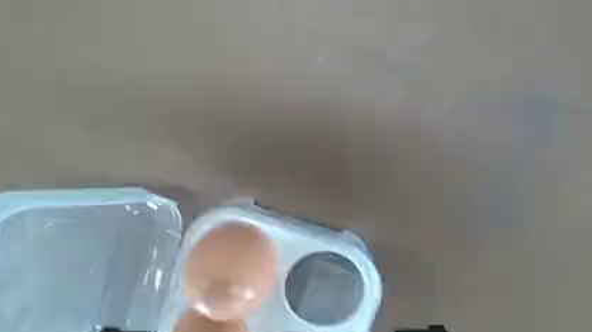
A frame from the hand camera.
Input: Could you tell me whether the egg at 228,272 would fit into a gap 0.099 m wide?
A: Yes
B: No
Output: A
Input: Say the depth of the egg at 228,272.
A: 0.060 m
B: 0.525 m
C: 0.124 m
D: 0.255 m
Output: D
